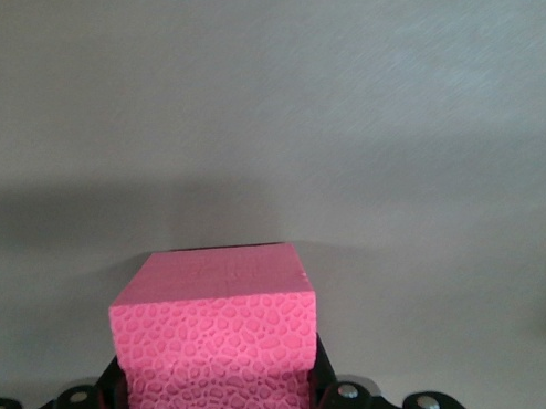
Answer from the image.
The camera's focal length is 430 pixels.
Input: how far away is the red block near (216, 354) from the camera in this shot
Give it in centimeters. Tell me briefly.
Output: The depth of the red block near (216, 354) is 12.5 cm.
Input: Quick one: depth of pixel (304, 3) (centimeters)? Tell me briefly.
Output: Pixel (304, 3) appears at a camera distance of 17.6 cm.
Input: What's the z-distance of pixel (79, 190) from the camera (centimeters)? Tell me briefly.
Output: Pixel (79, 190) appears at a camera distance of 18.2 cm.
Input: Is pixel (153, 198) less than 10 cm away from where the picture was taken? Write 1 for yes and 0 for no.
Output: 0
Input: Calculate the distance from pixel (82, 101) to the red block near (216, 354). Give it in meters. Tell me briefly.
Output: Straight-line distance, pixel (82, 101) to the red block near (216, 354): 0.121 m.
